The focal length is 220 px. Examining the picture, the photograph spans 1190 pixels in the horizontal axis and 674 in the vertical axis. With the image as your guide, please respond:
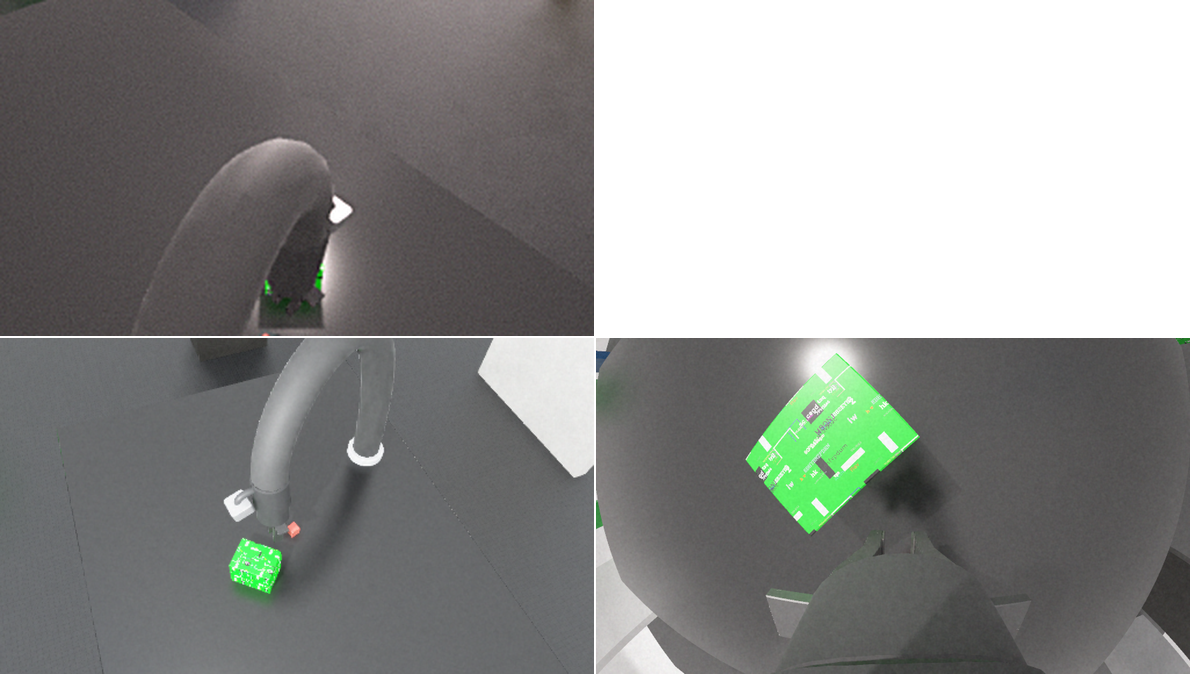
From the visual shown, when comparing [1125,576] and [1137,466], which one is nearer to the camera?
[1137,466]

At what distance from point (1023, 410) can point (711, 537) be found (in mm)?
380

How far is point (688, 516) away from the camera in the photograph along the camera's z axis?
0.721 ft

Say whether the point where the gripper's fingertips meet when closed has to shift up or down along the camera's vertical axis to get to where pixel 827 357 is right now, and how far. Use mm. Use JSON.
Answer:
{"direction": "up", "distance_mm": 157}

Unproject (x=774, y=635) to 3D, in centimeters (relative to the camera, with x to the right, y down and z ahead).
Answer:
(-18.0, 19.5, 26.3)

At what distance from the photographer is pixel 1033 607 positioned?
0.215 metres

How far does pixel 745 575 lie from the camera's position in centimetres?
23.4

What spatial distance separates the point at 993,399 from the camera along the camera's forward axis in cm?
16.1

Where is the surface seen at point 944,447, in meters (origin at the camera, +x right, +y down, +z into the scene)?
(0.042, -0.048, 0.177)

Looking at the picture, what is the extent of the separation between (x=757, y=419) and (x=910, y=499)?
16.9 centimetres

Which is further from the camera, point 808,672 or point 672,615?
point 672,615

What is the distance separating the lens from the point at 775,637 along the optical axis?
26.4cm

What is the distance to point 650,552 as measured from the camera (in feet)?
0.859

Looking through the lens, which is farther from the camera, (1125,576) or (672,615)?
(672,615)

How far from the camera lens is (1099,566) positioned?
0.195 m

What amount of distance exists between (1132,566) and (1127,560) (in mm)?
34

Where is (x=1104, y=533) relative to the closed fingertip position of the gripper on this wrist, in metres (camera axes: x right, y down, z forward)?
(0.253, 0.007, 0.032)

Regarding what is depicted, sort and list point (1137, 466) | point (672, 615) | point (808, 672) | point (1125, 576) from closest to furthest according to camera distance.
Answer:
point (808, 672) < point (1137, 466) < point (1125, 576) < point (672, 615)

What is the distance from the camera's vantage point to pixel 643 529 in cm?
24.7

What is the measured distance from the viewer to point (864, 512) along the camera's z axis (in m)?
0.197

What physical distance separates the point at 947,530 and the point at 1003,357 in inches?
6.58

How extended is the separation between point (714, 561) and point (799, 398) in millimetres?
272

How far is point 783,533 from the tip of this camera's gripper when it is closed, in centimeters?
13.1

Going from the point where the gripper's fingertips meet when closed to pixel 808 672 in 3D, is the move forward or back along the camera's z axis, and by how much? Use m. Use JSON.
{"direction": "back", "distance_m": 0.127}

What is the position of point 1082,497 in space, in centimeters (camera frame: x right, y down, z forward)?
(20.0, -0.9, 17.5)

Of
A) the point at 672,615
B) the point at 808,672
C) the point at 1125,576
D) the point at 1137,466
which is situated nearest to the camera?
the point at 808,672

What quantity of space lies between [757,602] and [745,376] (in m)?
0.279
